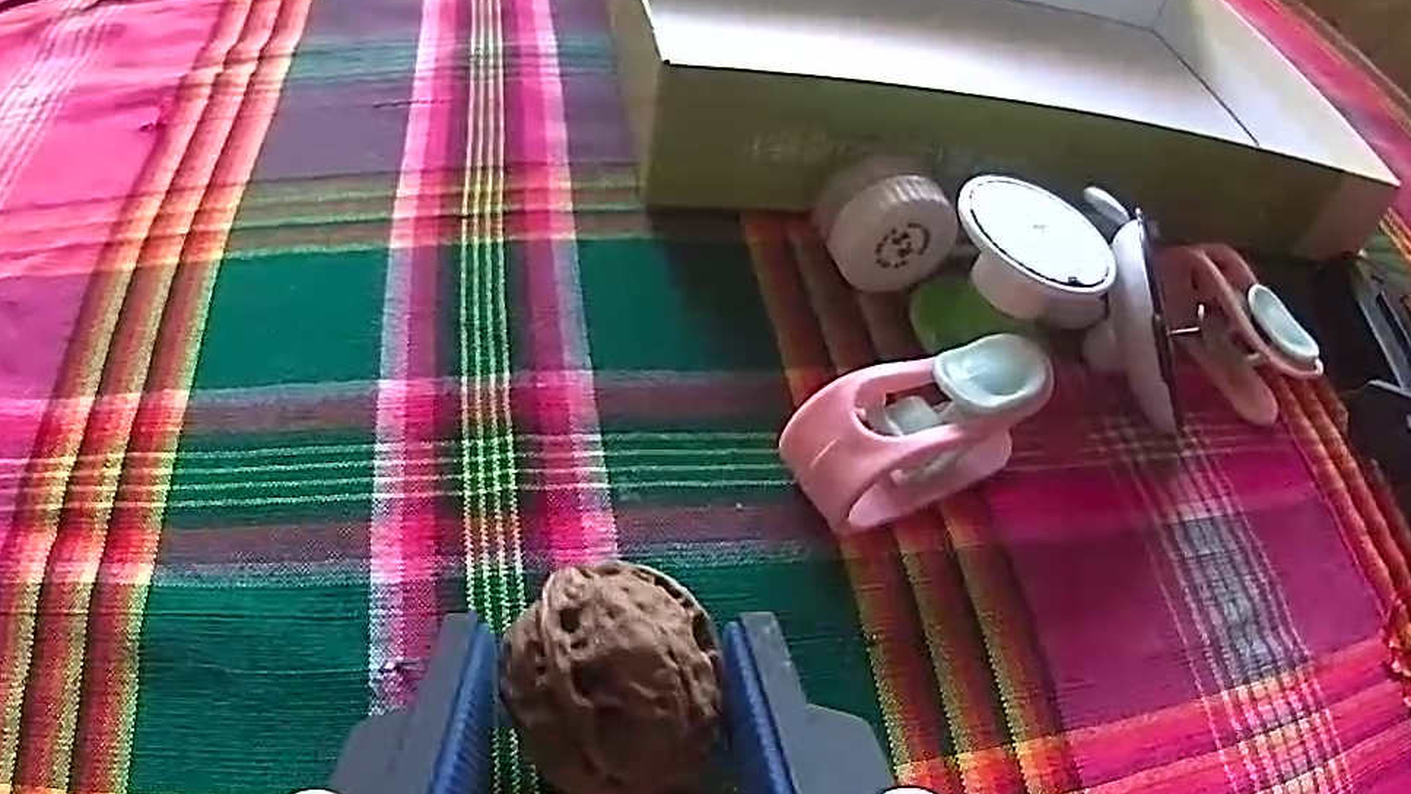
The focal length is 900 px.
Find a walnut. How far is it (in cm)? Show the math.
Pixel: (609, 680)
Edge pixels: (502, 680), (718, 680)
Size in pixels = 718 - 502 = 216 px
Real size ≈ 2.7 cm
Distance = focal length * real size / size in pixels = 900 * 2.7 / 216 = 11.2 cm
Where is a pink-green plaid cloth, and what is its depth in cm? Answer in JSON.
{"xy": [205, 345], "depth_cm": 16.1}
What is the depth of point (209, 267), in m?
0.175
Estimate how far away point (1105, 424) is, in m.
0.165
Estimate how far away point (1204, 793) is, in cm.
11.6
